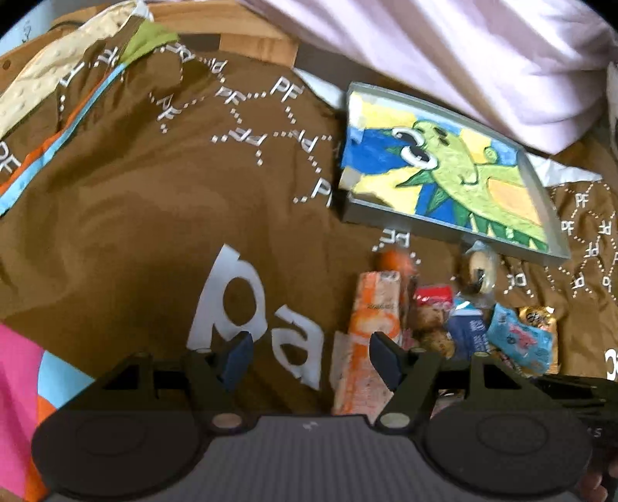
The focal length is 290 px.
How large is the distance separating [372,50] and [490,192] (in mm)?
273

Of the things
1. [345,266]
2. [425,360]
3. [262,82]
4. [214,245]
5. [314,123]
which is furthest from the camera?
[314,123]

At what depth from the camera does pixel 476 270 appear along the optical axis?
0.877 ft

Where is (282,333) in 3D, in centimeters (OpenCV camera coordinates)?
(-1.9, 4.2, 18.1)

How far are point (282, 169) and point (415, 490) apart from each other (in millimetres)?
260

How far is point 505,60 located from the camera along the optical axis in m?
0.319

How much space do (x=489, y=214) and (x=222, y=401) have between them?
1.309ft

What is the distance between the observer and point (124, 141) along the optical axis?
179mm

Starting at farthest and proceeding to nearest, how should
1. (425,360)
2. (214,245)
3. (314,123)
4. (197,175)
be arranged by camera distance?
(314,123)
(197,175)
(214,245)
(425,360)

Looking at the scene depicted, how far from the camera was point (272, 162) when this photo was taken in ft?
0.818

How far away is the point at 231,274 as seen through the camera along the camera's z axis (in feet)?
0.550

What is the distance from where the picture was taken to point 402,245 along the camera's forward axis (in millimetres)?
291

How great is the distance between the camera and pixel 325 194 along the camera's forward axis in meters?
0.277

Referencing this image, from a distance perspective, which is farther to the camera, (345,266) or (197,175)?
(345,266)

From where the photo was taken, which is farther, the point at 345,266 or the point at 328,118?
the point at 328,118

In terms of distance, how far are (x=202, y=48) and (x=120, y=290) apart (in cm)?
39.4

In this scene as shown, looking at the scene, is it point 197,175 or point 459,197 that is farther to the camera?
point 459,197

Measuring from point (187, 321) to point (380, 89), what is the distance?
432mm

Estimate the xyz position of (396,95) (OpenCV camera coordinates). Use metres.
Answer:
(0.136, -0.275, 0.384)

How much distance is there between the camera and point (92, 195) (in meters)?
0.149

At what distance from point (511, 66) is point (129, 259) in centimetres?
62.2

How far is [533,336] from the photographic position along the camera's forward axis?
245 mm

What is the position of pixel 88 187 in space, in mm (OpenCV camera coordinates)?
(-155, -56, 149)
